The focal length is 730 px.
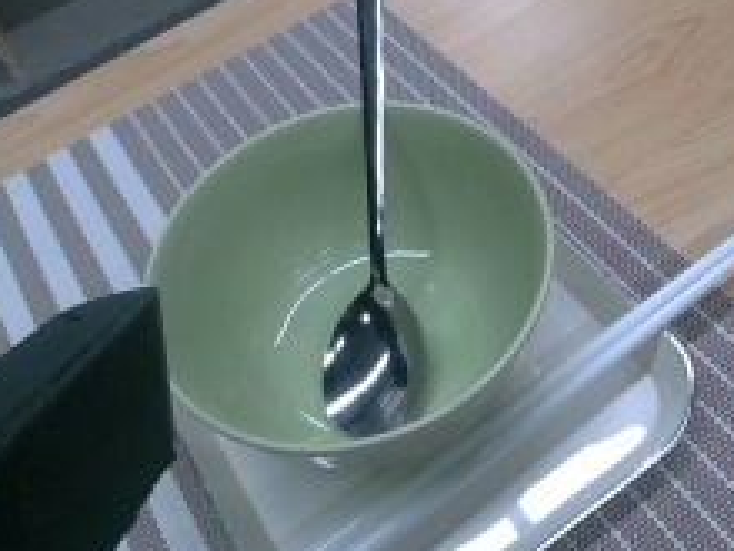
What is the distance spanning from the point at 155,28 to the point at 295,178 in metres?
1.31

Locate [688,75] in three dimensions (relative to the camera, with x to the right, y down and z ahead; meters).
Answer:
(0.144, -0.090, 0.313)

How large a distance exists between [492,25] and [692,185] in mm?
135

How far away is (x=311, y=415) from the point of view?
0.25 m

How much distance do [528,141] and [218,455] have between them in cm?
17.9

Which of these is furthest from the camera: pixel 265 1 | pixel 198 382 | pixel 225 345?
pixel 265 1

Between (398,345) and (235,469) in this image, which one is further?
(235,469)

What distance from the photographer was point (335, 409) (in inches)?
9.25

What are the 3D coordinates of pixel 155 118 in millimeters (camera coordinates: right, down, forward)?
(-104, -78, 366)

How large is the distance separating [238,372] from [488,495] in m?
0.09

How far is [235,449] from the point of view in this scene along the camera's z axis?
0.841ft

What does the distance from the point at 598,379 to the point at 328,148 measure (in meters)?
0.12

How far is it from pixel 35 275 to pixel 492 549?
0.23 meters

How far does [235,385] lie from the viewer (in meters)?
0.23

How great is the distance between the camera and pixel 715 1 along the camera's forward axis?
13.16 inches

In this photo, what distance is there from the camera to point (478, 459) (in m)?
0.22

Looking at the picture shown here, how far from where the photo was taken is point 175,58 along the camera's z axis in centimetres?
38.9

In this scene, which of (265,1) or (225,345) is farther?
(265,1)

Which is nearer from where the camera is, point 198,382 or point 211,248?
point 198,382

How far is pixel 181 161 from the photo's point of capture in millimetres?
346

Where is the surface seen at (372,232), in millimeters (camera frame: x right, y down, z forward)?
(2, -15, 244)

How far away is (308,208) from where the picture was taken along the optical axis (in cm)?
26.0

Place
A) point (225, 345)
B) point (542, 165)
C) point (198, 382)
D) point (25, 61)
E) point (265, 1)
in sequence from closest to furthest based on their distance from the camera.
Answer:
point (198, 382), point (225, 345), point (542, 165), point (265, 1), point (25, 61)
